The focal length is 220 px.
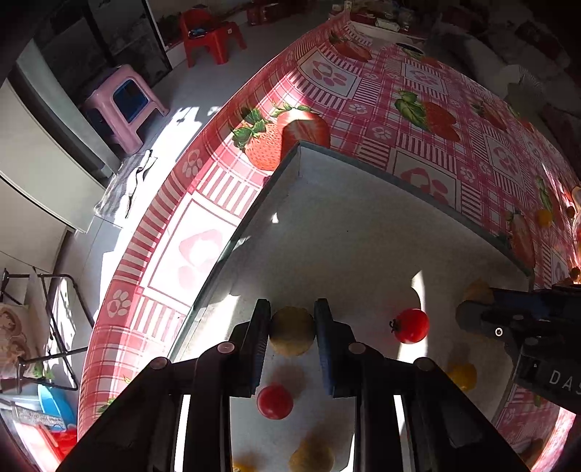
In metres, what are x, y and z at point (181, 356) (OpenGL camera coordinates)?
(-0.062, -0.060, -0.103)

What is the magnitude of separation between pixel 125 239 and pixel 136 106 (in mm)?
784

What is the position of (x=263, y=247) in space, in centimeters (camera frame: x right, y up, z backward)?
(-1.8, 0.0, -14.3)

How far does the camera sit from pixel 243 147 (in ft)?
0.500

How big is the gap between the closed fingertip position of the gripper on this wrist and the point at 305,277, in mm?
19

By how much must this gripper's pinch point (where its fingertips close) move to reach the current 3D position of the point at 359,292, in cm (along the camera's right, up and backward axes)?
(4.2, 0.7, -0.2)

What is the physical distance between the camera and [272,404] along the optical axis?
0.097 meters

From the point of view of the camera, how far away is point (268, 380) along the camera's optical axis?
11.6cm

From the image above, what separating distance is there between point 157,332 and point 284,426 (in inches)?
3.93

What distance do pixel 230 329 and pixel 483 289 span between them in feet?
0.564

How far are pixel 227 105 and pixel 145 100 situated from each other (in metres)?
1.334

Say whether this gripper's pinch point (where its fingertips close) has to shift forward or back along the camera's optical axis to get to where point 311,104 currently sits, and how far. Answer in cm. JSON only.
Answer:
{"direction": "forward", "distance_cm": 5.6}

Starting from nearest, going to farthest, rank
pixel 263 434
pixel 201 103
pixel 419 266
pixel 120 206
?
pixel 263 434 → pixel 419 266 → pixel 120 206 → pixel 201 103

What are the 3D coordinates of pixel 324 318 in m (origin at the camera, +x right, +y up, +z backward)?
(0.015, -0.033, -0.101)

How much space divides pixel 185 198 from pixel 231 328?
0.085m

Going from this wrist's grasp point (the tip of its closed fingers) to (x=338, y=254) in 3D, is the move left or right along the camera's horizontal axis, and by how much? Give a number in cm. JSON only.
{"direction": "right", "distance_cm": 3.0}

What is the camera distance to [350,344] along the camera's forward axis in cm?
8.0

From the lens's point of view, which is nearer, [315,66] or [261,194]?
[261,194]

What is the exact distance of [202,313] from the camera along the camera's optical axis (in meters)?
0.108

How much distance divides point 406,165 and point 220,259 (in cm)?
16.7

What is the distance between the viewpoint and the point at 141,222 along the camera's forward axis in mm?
96

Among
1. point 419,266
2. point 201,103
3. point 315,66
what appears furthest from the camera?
point 201,103

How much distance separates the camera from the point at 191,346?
0.377ft

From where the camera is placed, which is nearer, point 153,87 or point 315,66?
point 315,66

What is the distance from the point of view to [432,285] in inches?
5.18

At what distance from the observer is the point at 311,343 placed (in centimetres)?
11.3

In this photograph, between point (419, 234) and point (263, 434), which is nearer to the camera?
point (263, 434)
